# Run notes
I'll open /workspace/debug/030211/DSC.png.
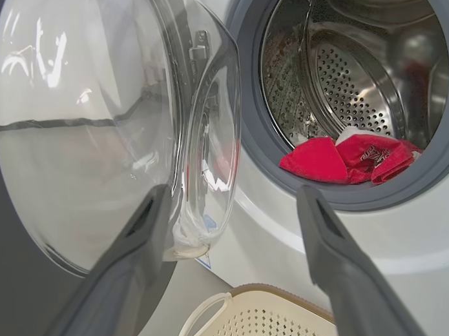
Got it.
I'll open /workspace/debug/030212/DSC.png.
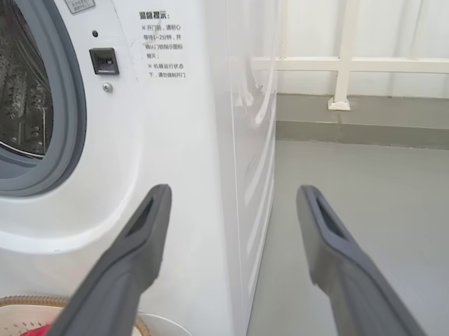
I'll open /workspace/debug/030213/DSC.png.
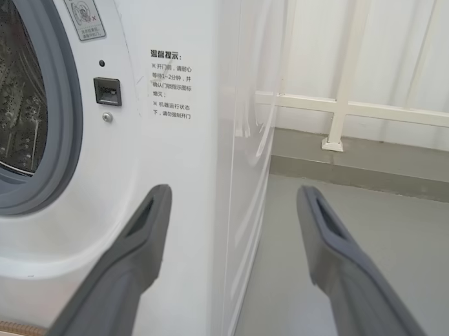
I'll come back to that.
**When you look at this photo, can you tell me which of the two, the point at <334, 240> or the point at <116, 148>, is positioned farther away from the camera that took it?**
point at <116, 148>

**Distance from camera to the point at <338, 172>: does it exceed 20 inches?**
Yes

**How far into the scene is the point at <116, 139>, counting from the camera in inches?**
10.7

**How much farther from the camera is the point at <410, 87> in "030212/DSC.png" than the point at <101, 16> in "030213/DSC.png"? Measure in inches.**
35.8

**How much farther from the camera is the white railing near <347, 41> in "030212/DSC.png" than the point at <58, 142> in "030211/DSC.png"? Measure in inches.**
32.8

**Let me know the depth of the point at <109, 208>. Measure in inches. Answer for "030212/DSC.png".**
13.9

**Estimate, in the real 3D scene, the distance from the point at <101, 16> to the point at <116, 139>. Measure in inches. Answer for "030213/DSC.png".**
3.8

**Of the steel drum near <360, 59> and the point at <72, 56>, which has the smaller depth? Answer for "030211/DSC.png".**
point at <72, 56>

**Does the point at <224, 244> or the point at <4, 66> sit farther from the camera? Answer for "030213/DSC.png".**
point at <4, 66>

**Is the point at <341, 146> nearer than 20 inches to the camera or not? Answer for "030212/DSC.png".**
No

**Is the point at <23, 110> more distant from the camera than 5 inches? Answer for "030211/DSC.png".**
Yes

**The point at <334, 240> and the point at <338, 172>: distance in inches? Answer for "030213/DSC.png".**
40.4

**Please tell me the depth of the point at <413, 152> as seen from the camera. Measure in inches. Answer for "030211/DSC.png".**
15.6

